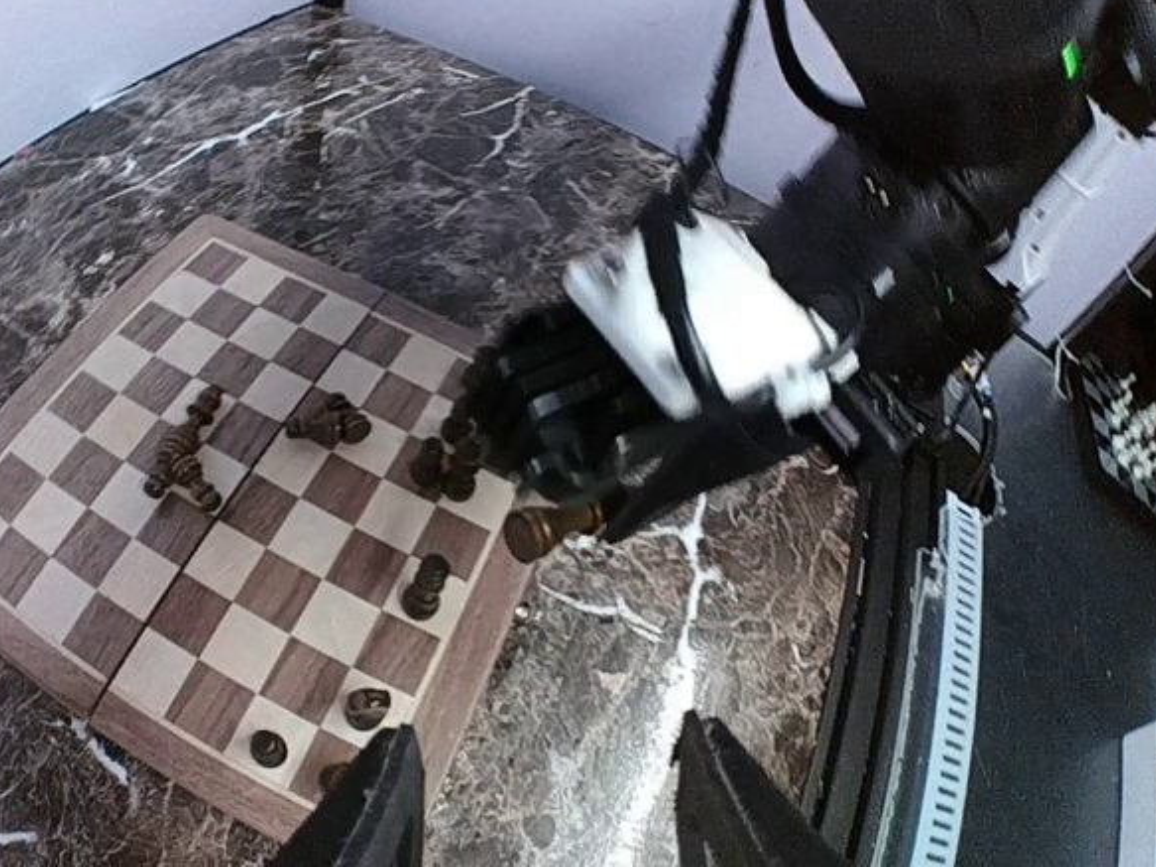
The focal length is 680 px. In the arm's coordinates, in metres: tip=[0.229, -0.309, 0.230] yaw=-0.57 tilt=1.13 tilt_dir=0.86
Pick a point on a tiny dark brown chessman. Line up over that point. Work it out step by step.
Tiny dark brown chessman: at (367, 707)
Where the gripper would land: (409, 827)
Gap right in the picture ≈ -0.023 m
Gap up in the picture ≈ 0.046 m
Picture right, in the arm's axes = (cos(yaw), sin(yaw)) = (cos(-0.57), sin(-0.57)) = (0.842, -0.540)
Picture up, in the arm's axes = (-sin(yaw), cos(yaw)) = (0.540, 0.842)
Move = gap right * picture right + gap up * picture up = -0.023 * (0.842, -0.540) + 0.046 * (0.540, 0.842) = (0.005, 0.051) m
Goal = tip + move = (0.229, -0.309) + (0.005, 0.051) = (0.234, -0.258) m
Length of the move = sqrt(0.005^2 + 0.051^2) = 0.051 m
Already lined up (within 0.02 m)? 0.051 >= 0.02, so no
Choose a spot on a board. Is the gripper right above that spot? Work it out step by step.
Board: at (187, 627)
Where the gripper would land: (409, 827)
Gap right in the picture ≈ -0.106 m
Gap up in the picture ≈ 0.071 m
Picture right, in the arm's axes = (cos(yaw), sin(yaw)) = (cos(-0.57), sin(-0.57)) = (0.842, -0.540)
Picture up, in the arm's axes = (-sin(yaw), cos(yaw)) = (0.540, 0.842)
Move = gap right * picture right + gap up * picture up = -0.106 * (0.842, -0.540) + 0.071 * (0.540, 0.842) = (-0.051, 0.117) m
Goal = tip + move = (0.229, -0.309) + (-0.051, 0.117) = (0.178, -0.192) m
Length of the move = sqrt((-0.051)^2 + 0.117^2) = 0.128 m
Lined up (within 0.02 m)? 0.128 >= 0.02, so no
